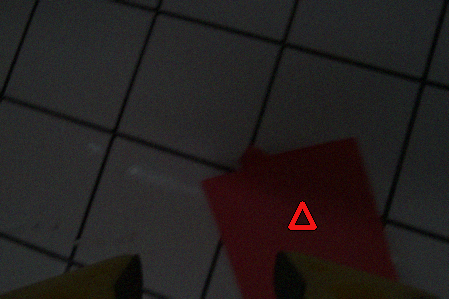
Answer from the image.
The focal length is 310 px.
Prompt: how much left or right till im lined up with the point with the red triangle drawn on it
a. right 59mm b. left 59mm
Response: a

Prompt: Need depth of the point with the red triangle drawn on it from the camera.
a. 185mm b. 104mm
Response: a

